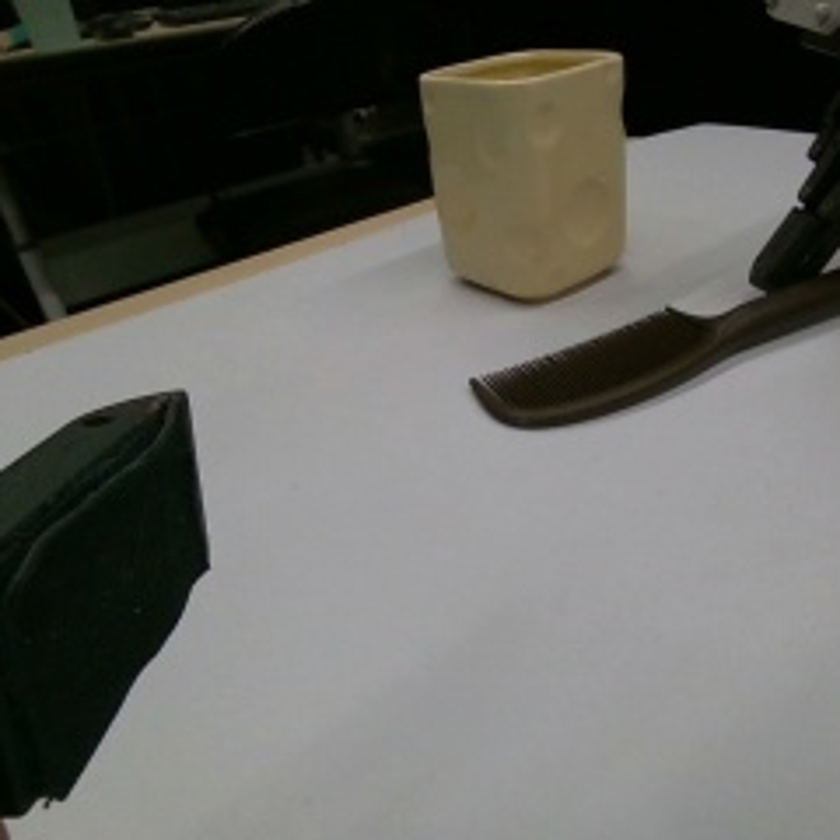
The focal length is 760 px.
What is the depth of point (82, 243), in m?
1.499
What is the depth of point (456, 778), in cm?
17.7
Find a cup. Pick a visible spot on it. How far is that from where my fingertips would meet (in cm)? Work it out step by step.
Where the fingertips would meet: at (575, 434), depth ≈ 11.2 cm
Cup: at (526, 166), depth ≈ 35.8 cm
Forward = object depth − fingertip depth = 35.8 − 11.2 = 24.6 cm
Right of the fingertips ≈ -0.1 cm
Down from the fingertips ≈ -12.2 cm
Total distance = √(forward² + right² + down²) = √(24.6² + (-0.1)² + (-12.2)²) = 27.5 cm
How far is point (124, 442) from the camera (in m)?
0.082
